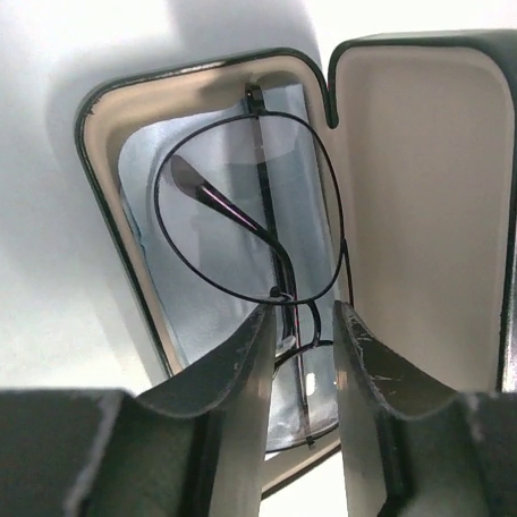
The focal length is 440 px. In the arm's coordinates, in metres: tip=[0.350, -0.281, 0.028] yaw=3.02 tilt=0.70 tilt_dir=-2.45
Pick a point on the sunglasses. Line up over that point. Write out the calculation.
Sunglasses: at (249, 205)
Going straight down, the gripper lands at: (294, 294)
Gap right in the picture ≈ -0.013 m
Gap up in the picture ≈ 0.033 m
Picture right, in the arm's axes = (cos(yaw), sin(yaw)) = (cos(3.02), sin(3.02)) = (-0.993, 0.121)
Picture up, in the arm's axes = (-sin(yaw), cos(yaw)) = (-0.121, -0.993)
Move = gap right · picture right + gap up · picture up = -0.013 · (-0.993, 0.121) + 0.033 · (-0.121, -0.993) = (0.009, -0.034) m
Target = tip + move = (0.350, -0.281) + (0.009, -0.034) = (0.359, -0.315) m
Length of the move = √(0.009² + (-0.034)²) = 0.035 m
Already lined up (within 0.02 m)? 0.035 ≥ 0.02, so no
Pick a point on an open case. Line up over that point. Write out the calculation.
Open case: at (440, 200)
Going straight down, the gripper lands at: (294, 294)
Gap right in the picture ≈ 0.011 m
Gap up in the picture ≈ 0.045 m
Picture right, in the arm's axes = (cos(yaw), sin(yaw)) = (cos(3.02), sin(3.02)) = (-0.993, 0.121)
Picture up, in the arm's axes = (-sin(yaw), cos(yaw)) = (-0.121, -0.993)
Move = gap right · picture right + gap up · picture up = 0.011 · (-0.993, 0.121) + 0.045 · (-0.121, -0.993) = (-0.016, -0.043) m
Target = tip + move = (0.350, -0.281) + (-0.016, -0.043) = (0.334, -0.324) m
Length of the move = √((-0.016)² + (-0.043)²) = 0.046 m
Already lined up (within 0.02 m)? 0.046 ≥ 0.02, so no
